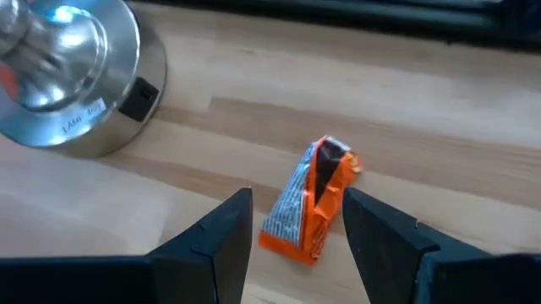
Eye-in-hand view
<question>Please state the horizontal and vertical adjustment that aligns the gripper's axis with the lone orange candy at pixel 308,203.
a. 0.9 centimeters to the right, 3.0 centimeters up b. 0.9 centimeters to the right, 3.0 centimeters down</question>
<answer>b</answer>
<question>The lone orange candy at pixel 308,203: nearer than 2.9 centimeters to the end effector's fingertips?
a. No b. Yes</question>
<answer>a</answer>
